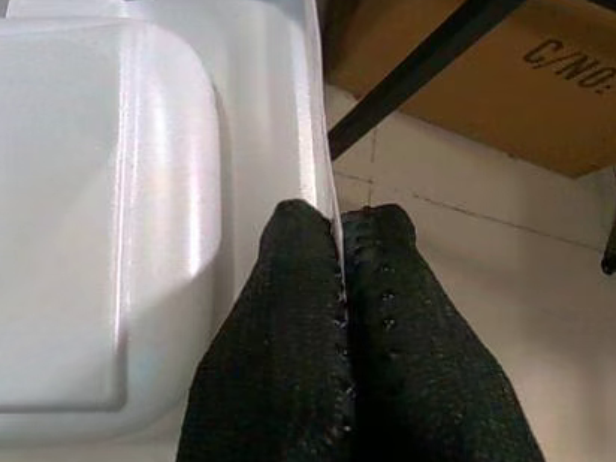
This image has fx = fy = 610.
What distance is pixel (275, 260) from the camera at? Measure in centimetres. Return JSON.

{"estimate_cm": 7}

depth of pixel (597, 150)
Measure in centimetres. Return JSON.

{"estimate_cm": 90}

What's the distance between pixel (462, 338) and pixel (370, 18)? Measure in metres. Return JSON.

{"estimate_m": 0.71}

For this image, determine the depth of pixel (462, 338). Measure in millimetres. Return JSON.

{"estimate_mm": 67}

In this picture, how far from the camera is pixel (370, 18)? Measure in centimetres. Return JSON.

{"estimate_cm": 72}

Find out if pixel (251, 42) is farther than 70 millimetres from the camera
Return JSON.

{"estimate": true}

